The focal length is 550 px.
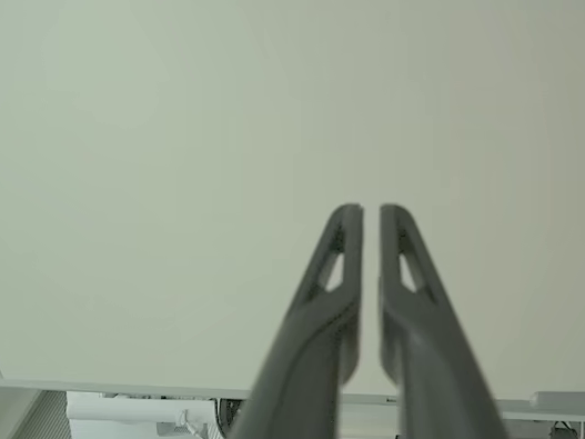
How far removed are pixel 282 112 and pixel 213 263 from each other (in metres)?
0.285

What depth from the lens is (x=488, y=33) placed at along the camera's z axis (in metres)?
0.634

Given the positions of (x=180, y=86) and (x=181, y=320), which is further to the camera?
(x=181, y=320)

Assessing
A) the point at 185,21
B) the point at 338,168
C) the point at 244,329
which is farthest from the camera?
the point at 244,329

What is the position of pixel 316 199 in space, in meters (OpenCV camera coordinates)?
(0.037, -0.030, 0.798)

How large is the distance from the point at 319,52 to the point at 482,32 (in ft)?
0.678

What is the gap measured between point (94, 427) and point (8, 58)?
0.929 meters

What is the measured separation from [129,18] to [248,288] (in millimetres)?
438

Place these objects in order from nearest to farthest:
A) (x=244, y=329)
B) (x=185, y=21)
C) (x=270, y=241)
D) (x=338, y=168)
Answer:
(x=185, y=21) → (x=338, y=168) → (x=270, y=241) → (x=244, y=329)

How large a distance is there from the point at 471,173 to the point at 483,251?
138 millimetres

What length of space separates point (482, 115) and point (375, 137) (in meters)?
0.147

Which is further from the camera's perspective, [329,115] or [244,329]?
[244,329]

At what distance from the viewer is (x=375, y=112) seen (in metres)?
0.714

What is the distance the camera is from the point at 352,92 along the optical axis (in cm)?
70.5

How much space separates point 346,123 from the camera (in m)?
0.730

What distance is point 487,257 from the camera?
80.6 centimetres

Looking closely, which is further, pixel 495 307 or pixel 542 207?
pixel 495 307

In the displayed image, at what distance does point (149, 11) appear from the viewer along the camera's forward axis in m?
0.693

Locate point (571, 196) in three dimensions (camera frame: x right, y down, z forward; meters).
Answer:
(0.400, -0.033, 0.732)

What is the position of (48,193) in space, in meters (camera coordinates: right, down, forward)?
(-0.360, -0.039, 0.866)

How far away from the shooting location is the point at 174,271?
2.989 feet

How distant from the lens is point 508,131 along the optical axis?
2.286 ft

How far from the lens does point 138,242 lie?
0.890m
